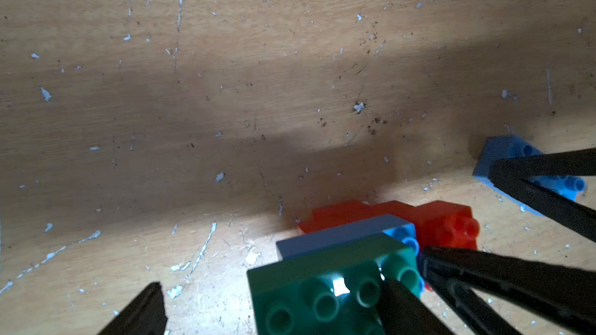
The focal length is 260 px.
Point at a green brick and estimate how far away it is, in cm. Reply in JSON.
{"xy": [314, 328], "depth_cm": 7.8}
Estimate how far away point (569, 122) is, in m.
0.20
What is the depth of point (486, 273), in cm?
9.7
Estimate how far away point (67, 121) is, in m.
0.14
